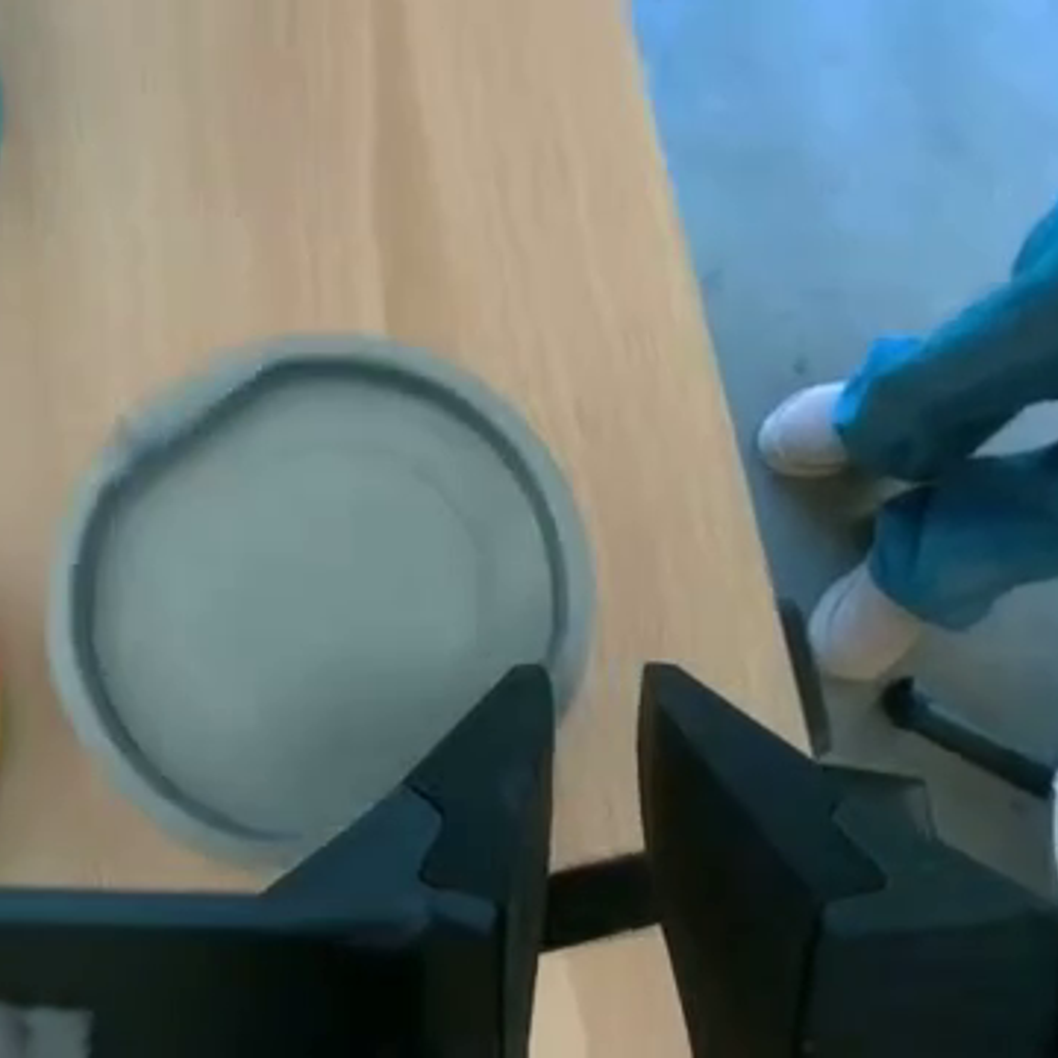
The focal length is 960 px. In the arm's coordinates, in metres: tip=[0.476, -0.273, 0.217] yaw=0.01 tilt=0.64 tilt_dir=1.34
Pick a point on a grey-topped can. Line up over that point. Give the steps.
Grey-topped can: at (321, 630)
Spot straight below the gripper: (489, 741)
Gap right in the picture ≈ -0.031 m
Gap up in the picture ≈ 0.017 m
Picture right, in the arm's axes = (cos(yaw), sin(yaw)) = (cos(0.01), sin(0.01)) = (1.000, 0.010)
Picture up, in the arm's axes = (-sin(yaw), cos(yaw)) = (-0.010, 1.000)
Move = gap right · picture right + gap up · picture up = -0.031 · (1.000, 0.010) + 0.017 · (-0.010, 1.000) = (-0.031, 0.017) m
Goal = tip + move = (0.476, -0.273) + (-0.031, 0.017) = (0.445, -0.256) m
Distance to move = √((-0.031)² + 0.017²) = 0.035 m
Lined up already (within 0.02 m)? 0.035 ≥ 0.02, so no
